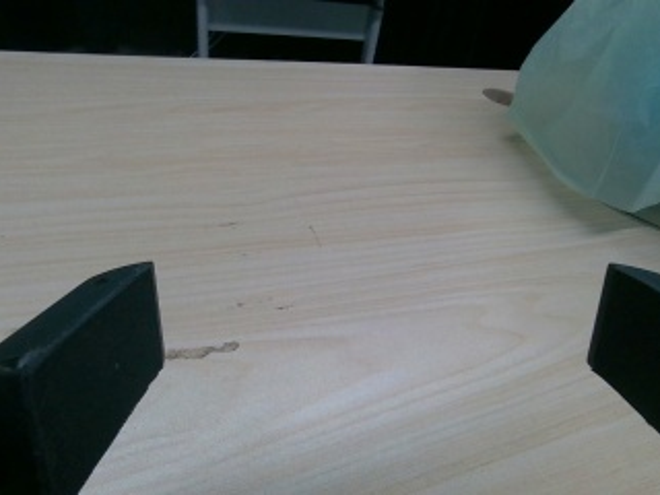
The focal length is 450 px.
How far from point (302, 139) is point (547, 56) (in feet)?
0.60

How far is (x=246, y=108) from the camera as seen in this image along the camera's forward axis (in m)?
0.36

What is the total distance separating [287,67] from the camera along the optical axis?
1.473 ft

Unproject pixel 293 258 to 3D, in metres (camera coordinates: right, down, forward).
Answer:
(-0.019, 0.006, 0.235)

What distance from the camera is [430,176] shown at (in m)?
0.32

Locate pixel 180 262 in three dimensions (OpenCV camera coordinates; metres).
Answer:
(-0.073, 0.008, 0.221)

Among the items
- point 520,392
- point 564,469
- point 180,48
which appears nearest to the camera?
point 564,469

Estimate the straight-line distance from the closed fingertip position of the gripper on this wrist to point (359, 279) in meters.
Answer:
0.12

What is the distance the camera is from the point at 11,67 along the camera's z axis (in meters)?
0.36

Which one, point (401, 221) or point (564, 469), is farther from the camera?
point (401, 221)

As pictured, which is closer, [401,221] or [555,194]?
[401,221]

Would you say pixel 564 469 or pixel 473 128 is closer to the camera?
pixel 564 469

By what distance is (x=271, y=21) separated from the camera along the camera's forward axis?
6.085 feet

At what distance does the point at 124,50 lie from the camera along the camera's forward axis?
6.874 feet

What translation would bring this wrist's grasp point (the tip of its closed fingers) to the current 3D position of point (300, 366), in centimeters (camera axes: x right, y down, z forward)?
(-2.4, 4.2, 7.2)

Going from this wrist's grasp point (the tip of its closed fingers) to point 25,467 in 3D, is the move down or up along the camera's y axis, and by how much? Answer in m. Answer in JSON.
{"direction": "down", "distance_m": 0.020}

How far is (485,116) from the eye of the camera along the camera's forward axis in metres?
0.43

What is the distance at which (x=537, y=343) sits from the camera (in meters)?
0.21

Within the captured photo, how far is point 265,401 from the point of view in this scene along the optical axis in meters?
0.17

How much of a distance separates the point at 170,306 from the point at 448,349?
12.7cm

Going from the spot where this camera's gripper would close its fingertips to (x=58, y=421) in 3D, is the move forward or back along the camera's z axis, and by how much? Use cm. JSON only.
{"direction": "back", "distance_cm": 5.3}

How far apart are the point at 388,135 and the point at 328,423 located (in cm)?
25.7

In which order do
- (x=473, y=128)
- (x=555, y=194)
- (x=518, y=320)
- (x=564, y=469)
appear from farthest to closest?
(x=473, y=128), (x=555, y=194), (x=518, y=320), (x=564, y=469)

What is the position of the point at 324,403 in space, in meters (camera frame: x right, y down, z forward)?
(-0.002, 0.061, 0.174)

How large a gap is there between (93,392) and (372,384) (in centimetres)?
13.2

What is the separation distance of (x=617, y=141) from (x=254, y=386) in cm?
25.7

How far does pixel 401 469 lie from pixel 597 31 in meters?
0.28
